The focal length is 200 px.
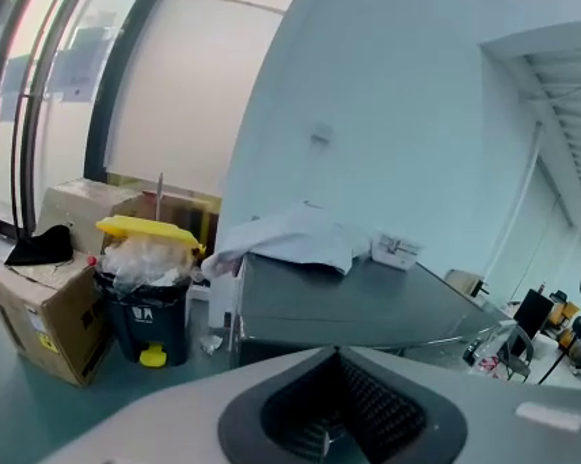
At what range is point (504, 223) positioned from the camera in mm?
1295

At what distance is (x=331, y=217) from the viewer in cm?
44.9

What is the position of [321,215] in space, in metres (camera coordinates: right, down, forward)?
(0.070, -0.040, 0.477)

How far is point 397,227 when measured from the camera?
3.640 feet

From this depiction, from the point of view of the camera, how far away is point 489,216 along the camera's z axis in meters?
1.221

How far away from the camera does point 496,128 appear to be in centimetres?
98.1

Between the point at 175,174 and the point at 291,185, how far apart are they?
0.757m

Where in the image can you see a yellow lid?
[154, 231]

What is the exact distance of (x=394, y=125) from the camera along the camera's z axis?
924 millimetres

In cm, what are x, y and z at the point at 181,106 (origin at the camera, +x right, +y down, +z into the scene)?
(-65.0, -72.5, 107.9)

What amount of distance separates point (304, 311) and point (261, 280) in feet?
0.276

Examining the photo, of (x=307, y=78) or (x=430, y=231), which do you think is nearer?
(x=307, y=78)

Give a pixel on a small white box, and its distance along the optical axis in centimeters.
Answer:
(395, 248), 49.1 centimeters

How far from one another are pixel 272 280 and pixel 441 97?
1363mm

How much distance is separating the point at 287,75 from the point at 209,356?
1.427m

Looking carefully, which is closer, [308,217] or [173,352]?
[308,217]

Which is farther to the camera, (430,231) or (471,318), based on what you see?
(430,231)

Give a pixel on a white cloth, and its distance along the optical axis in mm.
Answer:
(297, 234), 373 mm

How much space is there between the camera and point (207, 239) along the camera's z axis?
1.423m

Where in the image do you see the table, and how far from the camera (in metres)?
(356, 301), 0.301 metres

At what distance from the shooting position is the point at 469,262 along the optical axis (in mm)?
1332
